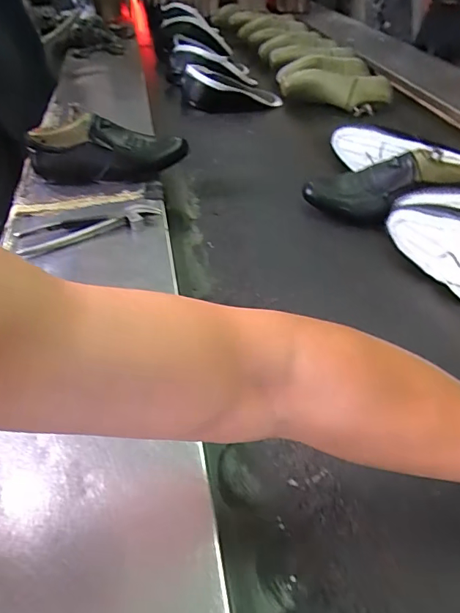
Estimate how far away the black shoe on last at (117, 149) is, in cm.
75.7
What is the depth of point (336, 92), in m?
1.100
